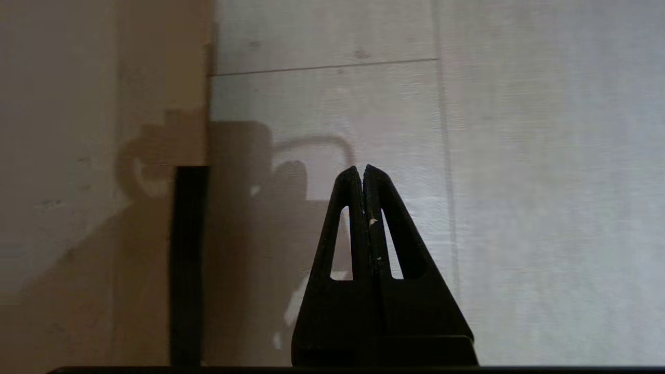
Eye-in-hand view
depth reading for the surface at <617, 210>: 29 centimeters
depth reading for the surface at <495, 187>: 29 centimeters
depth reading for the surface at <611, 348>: 29 centimeters
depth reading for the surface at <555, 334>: 29 centimeters
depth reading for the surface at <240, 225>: 28 centimeters
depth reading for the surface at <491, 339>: 29 centimeters
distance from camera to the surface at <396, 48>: 29 centimeters
